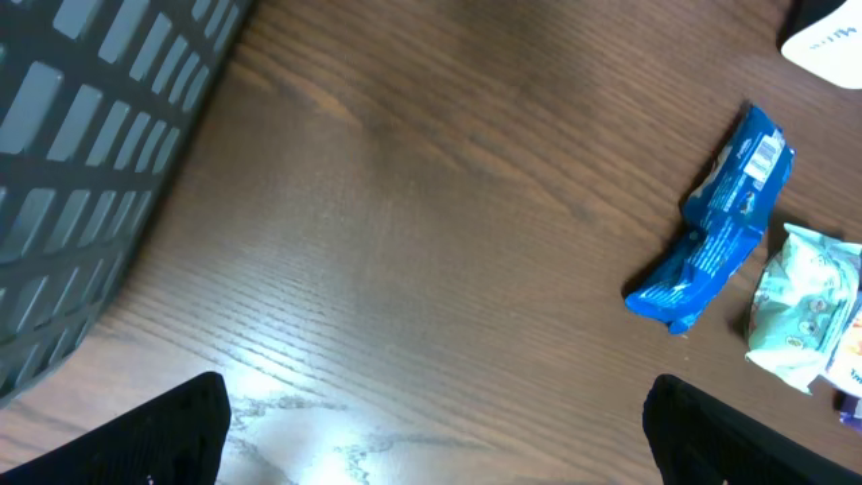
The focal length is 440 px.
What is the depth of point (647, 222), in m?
0.330
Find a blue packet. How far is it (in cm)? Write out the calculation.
Location: (729, 206)
Opposite edges: (657, 318), (782, 134)
Apparent size = sqrt((782 - 657)^2 + (318 - 134)^2) = 222 px
True size ≈ 16.1 cm
Distance from the camera = focal length * true size / apparent size = 440 * 16.1 / 222 = 31.9 cm
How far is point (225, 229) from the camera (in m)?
0.279
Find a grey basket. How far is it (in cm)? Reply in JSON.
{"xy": [112, 61], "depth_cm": 16.5}
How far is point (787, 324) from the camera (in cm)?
32.0
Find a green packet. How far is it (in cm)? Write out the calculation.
Location: (810, 280)
Opposite edges: (775, 373), (829, 238)
Apparent size = sqrt((829 - 775)^2 + (373 - 238)^2) = 145 px
True size ≈ 11.1 cm
Distance from the camera = focal length * true size / apparent size = 440 * 11.1 / 145 = 33.7 cm
